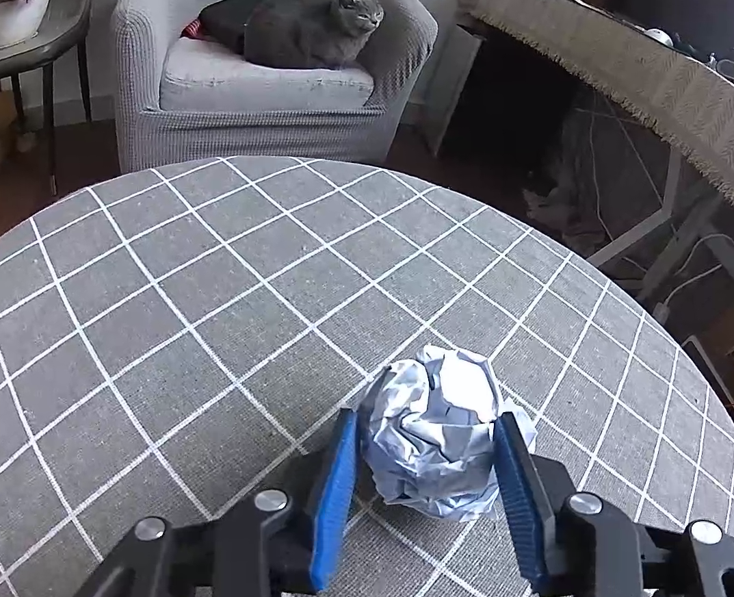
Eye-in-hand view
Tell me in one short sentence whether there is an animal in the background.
Yes, a grey cat is sitting in the background.
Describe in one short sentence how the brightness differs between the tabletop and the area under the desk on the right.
The tabletop is well lit, while the area under the desk is dark and shadowy.
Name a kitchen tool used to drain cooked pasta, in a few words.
A colander
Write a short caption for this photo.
Robot gripper at work in a living space
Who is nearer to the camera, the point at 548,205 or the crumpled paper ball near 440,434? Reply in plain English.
The crumpled paper ball near 440,434 is in front.
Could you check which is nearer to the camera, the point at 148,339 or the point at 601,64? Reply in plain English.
The point at 148,339, I think.
